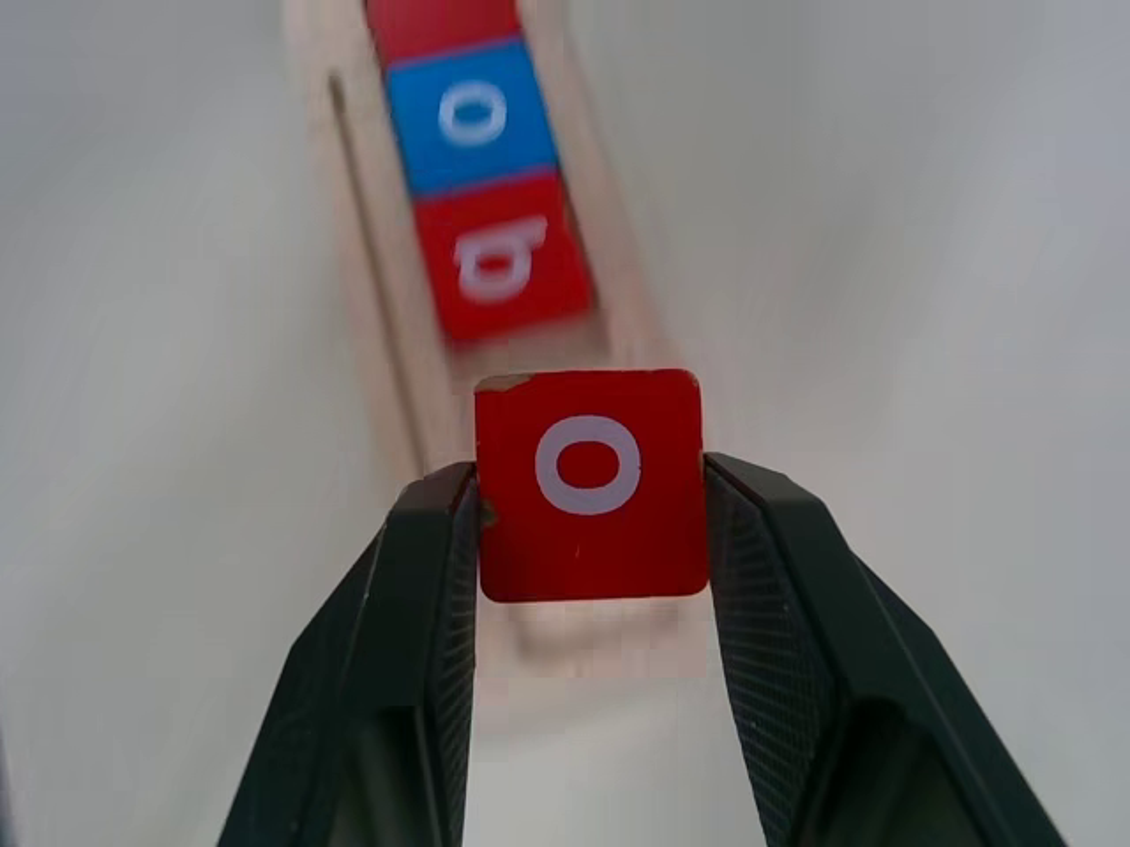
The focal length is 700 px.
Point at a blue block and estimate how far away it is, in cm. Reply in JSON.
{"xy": [468, 110], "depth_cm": 15.7}
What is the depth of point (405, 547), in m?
0.072
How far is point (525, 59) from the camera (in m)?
0.160
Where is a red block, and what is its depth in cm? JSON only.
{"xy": [590, 454], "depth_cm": 9.8}
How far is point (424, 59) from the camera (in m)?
0.160
